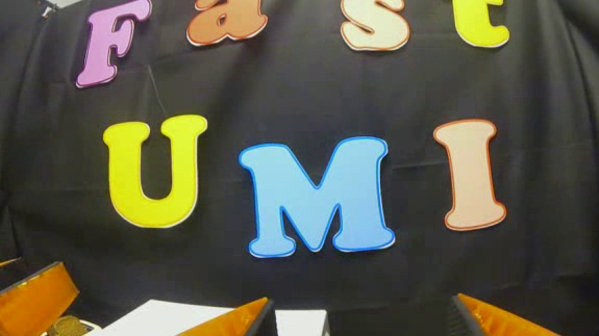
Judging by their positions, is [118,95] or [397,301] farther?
[118,95]

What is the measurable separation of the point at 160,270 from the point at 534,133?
105.9cm

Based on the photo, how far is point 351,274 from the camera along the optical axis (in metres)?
0.750

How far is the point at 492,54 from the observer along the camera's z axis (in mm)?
740

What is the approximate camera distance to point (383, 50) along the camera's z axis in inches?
30.81

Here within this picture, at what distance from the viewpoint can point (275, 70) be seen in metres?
0.804

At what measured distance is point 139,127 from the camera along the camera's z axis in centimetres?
81.0

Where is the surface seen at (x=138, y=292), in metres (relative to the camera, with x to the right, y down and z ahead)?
(-0.468, 0.388, 0.794)

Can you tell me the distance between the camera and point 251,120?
800 mm

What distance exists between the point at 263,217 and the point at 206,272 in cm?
22.3

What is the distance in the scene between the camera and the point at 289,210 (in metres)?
0.779

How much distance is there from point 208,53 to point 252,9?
18.0 cm

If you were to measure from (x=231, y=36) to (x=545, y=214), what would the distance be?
96.8cm

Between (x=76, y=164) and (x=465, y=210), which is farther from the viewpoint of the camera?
(x=76, y=164)

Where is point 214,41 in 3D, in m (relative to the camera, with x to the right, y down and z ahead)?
(-0.239, -0.374, 0.807)

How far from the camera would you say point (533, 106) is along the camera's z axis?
0.697 metres

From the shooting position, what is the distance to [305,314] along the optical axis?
0.583 metres

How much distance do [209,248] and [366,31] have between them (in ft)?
2.434

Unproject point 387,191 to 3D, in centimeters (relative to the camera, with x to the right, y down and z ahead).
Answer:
(20.2, 6.4, 75.3)

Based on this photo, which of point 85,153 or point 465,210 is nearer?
point 465,210

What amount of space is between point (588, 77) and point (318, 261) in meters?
0.861
